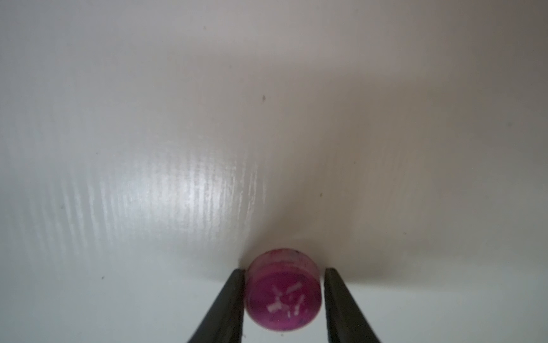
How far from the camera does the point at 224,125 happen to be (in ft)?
0.25

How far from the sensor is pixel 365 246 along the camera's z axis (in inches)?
3.73

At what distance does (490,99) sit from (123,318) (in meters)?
0.17

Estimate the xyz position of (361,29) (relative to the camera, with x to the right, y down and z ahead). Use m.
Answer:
(0.028, -0.043, 0.066)

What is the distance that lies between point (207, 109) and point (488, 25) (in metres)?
0.10

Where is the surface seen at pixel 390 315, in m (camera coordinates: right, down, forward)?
(0.060, 0.068, 0.110)

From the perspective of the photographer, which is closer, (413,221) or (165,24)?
(165,24)

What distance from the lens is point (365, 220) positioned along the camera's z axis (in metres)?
0.09

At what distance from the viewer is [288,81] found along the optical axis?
0.232 feet

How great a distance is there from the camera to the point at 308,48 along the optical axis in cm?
6.7

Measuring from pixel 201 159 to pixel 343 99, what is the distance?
2.17 inches

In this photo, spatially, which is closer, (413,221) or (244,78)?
(244,78)

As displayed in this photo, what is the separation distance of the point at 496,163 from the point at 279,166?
0.286ft

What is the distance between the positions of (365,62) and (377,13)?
1.3cm

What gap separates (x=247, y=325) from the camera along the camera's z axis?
4.31 inches

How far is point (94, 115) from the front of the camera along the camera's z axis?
2.84 inches

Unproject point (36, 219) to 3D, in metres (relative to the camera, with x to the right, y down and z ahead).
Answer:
(-0.090, 0.017, 0.085)

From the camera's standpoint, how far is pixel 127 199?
0.08 meters

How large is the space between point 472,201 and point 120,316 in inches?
6.47

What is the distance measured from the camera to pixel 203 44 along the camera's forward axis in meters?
0.07
